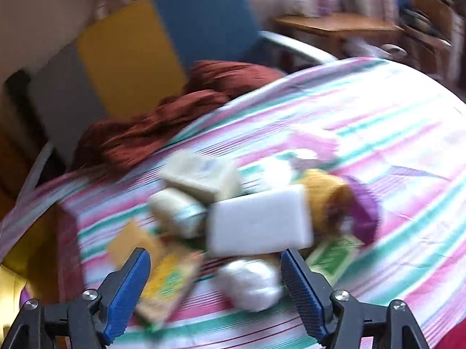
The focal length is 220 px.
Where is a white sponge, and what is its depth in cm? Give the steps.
Location: (272, 221)
Edges: (252, 194), (262, 253)
Apparent size = √((262 - 252)² + (253 - 194)²) = 60 px
Actual size ≈ 5.7 cm
Depth = focal length · actual size / apparent size = 220 · 5.7 / 60 = 20.9 cm
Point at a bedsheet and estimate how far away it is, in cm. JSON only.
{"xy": [382, 96], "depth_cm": 31.6}
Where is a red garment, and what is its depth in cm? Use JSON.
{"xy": [121, 145], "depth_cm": 38.2}
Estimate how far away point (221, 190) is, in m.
0.24
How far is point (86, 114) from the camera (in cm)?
85.1
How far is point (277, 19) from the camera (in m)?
0.87
